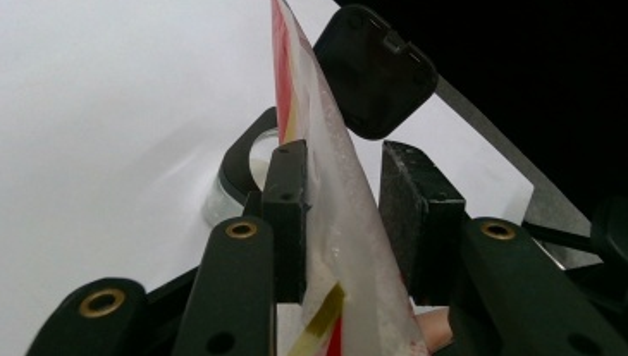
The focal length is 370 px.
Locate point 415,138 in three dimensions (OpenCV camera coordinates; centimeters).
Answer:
(11.1, -4.3, 40.9)

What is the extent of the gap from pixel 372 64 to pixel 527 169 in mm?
1346

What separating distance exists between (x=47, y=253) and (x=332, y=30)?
226 mm

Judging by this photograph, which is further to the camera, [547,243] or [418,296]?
[547,243]

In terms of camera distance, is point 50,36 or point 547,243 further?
point 547,243

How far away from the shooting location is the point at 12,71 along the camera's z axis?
0.268 meters

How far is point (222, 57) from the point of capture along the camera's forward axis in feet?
1.145

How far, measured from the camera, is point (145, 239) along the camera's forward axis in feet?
0.859

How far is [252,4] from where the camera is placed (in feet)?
1.284

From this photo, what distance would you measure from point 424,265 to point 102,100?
29.1 centimetres

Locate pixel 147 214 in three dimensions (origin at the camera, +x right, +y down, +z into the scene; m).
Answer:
(-0.121, 0.026, 0.268)

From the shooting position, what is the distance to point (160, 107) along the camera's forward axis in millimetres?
305

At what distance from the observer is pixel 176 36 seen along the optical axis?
1.105 feet

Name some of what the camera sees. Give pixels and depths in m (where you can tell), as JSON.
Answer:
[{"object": "jar", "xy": [241, 171], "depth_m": 0.221}, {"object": "bag", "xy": [322, 184]}]

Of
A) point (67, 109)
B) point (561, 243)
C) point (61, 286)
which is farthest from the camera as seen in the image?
point (561, 243)

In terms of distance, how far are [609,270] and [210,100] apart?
38.9 centimetres

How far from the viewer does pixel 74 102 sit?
0.277m

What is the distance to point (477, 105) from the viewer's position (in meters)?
1.238
